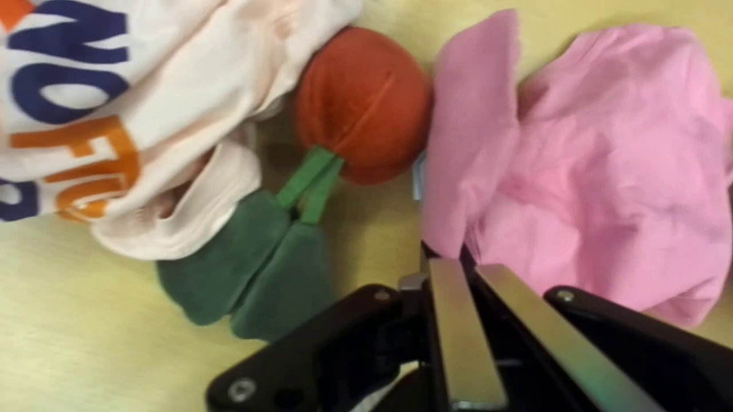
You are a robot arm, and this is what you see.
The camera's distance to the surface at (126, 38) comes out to 0.189 metres.
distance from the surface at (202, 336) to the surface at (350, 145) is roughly 0.151 metres
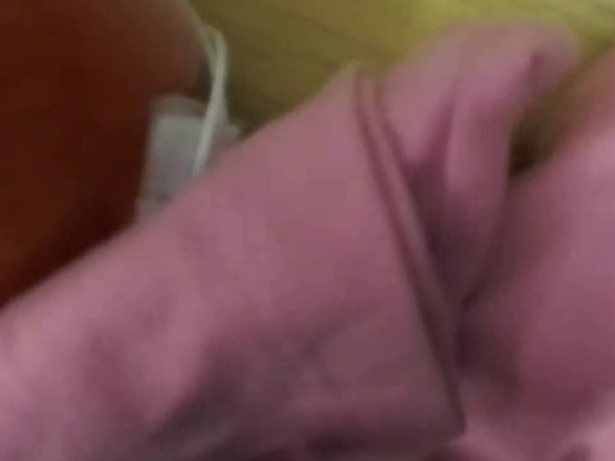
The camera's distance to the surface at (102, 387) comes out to 0.126 metres.
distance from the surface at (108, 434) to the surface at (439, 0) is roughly 0.083 metres
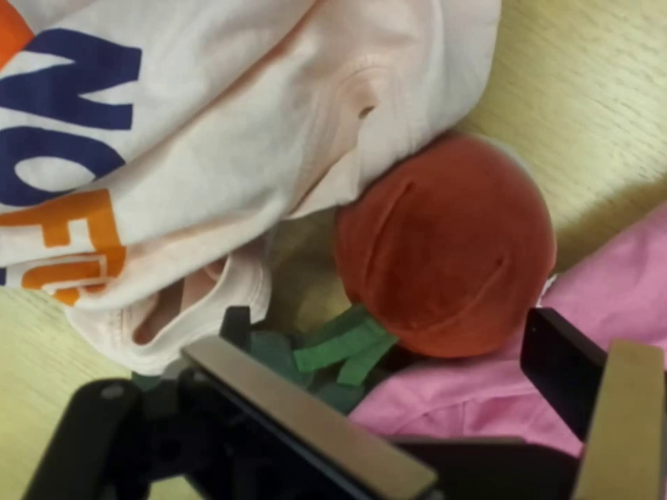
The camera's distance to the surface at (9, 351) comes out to 0.243 metres.
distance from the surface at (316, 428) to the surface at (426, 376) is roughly 0.129 metres
